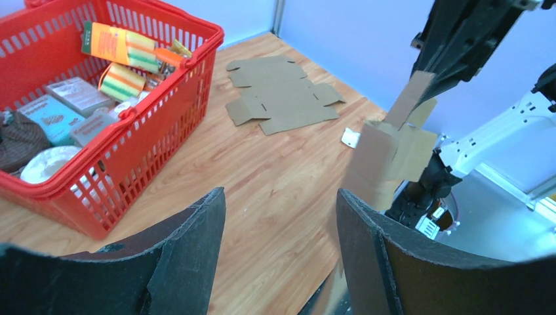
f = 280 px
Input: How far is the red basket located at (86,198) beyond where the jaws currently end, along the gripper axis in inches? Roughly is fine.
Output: 5
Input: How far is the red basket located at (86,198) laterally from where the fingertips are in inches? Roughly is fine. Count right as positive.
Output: -11
